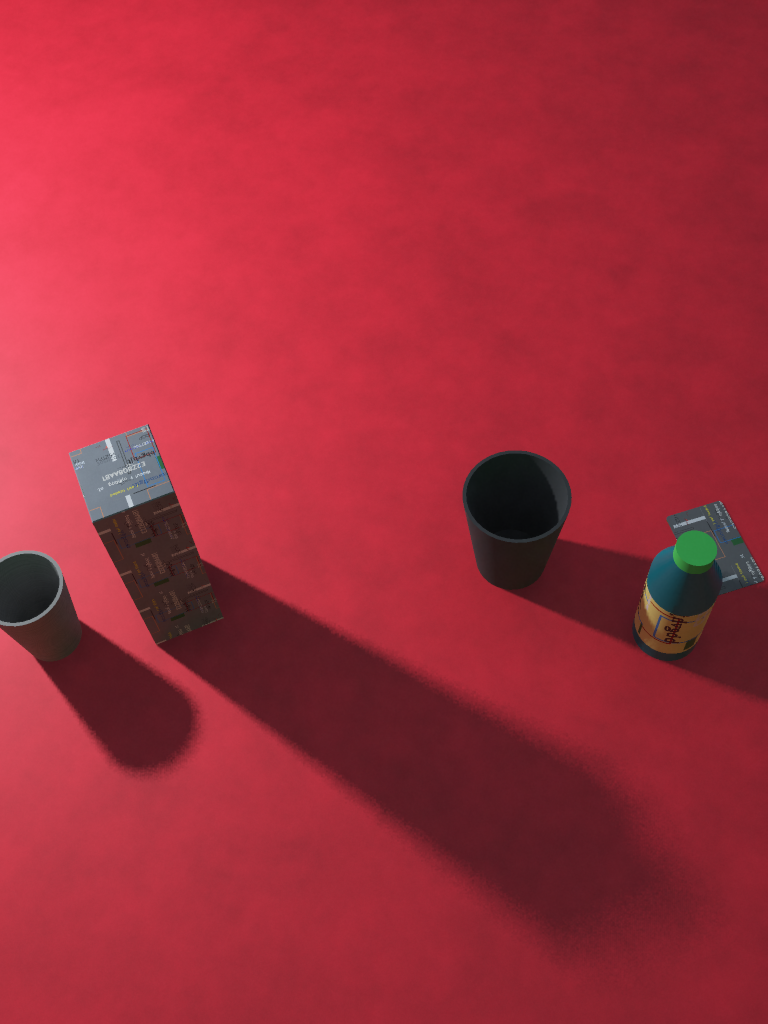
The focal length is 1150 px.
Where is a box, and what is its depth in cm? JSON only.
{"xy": [146, 532], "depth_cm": 84.7}
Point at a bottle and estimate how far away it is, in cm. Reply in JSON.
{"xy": [678, 597], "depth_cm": 87.1}
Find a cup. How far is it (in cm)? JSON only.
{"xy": [515, 511], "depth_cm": 100.5}
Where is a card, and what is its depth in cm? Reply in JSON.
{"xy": [727, 542], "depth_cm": 101.2}
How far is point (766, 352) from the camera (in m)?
1.12
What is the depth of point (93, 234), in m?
1.25
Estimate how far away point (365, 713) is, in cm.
94.8
